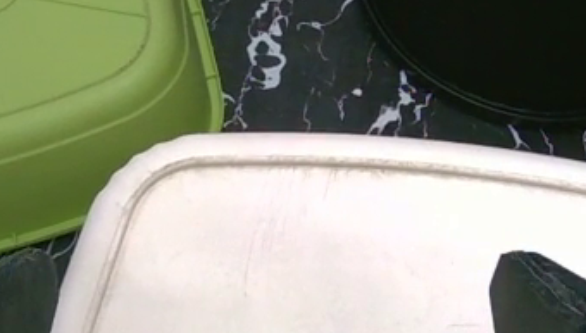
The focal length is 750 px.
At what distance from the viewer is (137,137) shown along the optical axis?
15.80 inches

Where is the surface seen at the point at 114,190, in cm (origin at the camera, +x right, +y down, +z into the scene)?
(-5.6, 0.8, 23.7)

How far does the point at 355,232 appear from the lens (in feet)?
0.76

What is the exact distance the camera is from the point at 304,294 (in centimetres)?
22.3

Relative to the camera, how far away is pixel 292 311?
221 mm

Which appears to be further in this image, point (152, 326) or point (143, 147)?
point (143, 147)

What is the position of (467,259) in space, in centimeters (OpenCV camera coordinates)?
(5.4, 2.9, 22.9)

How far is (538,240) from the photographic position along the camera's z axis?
0.23m

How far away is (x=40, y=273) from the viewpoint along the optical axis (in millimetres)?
142

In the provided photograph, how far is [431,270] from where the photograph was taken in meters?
0.23

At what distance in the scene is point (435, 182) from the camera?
0.24 metres

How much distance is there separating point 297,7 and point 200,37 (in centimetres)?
7.2

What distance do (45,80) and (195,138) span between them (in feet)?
0.55

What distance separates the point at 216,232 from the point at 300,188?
1.18 inches

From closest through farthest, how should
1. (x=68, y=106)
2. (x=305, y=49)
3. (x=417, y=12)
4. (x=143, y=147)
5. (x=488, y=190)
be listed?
(x=488, y=190), (x=68, y=106), (x=143, y=147), (x=417, y=12), (x=305, y=49)

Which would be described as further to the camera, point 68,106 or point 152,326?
point 68,106

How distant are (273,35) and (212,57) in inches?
1.77

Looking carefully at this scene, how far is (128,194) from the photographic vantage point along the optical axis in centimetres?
23.5

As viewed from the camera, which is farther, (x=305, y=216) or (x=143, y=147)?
(x=143, y=147)

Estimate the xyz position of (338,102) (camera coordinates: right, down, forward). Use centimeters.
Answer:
(2.9, -4.0, 47.7)

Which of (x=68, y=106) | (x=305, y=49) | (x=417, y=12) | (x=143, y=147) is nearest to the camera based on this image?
(x=68, y=106)

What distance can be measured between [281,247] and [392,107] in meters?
0.26

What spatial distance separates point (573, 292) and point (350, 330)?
0.368 ft
